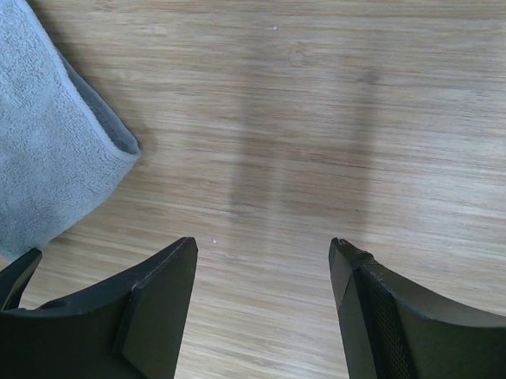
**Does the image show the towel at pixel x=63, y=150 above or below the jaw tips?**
The towel at pixel x=63, y=150 appears above the jaw tips in the image.

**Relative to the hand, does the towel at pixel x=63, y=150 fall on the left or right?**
It's left for the towel.

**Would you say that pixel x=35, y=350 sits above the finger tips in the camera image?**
No.

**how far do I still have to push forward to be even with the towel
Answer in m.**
Around 0.066 meters forward.

